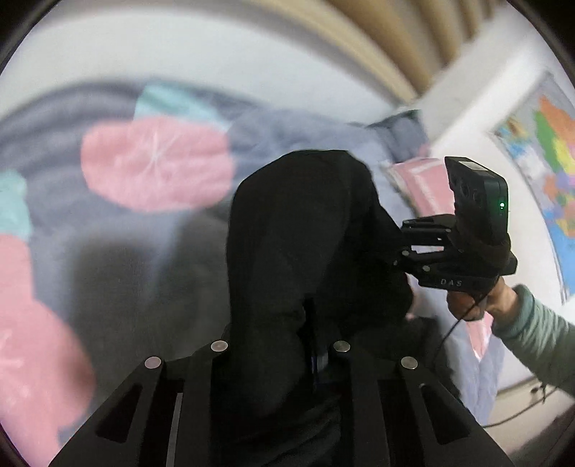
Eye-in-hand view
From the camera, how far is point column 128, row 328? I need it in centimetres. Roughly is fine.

13

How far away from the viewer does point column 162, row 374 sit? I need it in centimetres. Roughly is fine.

6

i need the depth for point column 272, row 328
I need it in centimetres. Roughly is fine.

9

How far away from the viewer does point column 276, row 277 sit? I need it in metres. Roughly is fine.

0.10

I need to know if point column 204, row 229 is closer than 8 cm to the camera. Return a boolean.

False

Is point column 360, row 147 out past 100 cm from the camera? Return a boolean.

False

